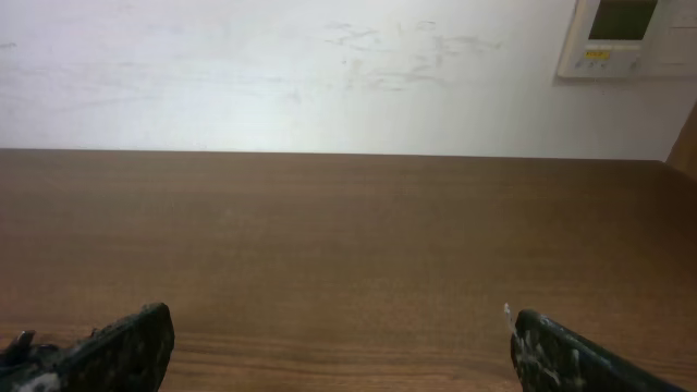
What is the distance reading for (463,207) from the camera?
0.47 metres

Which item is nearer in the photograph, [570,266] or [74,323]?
[74,323]

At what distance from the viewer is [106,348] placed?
0.226 ft

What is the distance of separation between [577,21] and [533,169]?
224 mm

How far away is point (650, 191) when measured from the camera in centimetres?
52.1

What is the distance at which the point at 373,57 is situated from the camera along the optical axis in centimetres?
54.9

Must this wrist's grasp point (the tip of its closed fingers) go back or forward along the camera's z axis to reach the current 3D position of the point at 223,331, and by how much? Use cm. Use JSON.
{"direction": "forward", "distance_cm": 20.1}

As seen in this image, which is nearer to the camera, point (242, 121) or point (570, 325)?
point (570, 325)

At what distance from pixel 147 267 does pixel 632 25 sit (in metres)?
0.72

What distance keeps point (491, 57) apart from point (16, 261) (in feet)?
2.17

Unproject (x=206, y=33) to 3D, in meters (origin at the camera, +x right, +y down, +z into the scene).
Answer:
(-0.213, -0.248, 0.537)

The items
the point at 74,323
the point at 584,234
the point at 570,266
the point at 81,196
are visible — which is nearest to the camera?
the point at 74,323

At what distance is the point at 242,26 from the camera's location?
1.743 ft

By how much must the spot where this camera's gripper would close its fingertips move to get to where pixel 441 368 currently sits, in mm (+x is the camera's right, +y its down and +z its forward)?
(74, 98, 173)

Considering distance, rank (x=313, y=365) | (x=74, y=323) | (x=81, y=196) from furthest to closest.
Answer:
1. (x=81, y=196)
2. (x=74, y=323)
3. (x=313, y=365)

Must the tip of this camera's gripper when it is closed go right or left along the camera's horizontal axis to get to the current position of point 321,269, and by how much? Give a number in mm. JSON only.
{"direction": "left", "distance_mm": 24}

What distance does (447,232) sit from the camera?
1.388 ft

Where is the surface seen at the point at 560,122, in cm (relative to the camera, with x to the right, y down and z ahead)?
(36.3, -12.3, 59.2)

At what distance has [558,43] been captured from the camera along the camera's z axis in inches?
20.93

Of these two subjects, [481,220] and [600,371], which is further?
[481,220]

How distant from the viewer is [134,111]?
597mm

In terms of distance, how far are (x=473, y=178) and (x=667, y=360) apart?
1.051ft

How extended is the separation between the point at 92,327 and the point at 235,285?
0.395ft

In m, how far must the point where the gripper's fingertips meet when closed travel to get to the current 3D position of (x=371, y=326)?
0.22

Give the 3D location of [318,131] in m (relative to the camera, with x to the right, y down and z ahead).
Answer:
(-0.046, -0.110, 0.609)

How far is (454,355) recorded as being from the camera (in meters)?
0.28

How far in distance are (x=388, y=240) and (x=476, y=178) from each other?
8.81 inches
